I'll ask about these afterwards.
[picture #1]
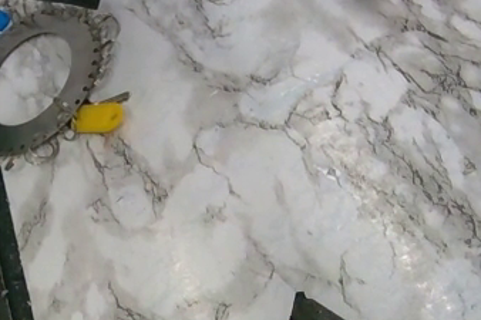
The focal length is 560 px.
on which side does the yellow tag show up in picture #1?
left
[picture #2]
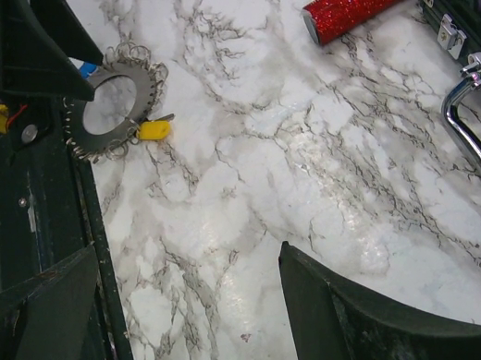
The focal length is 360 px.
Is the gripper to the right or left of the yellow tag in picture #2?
right
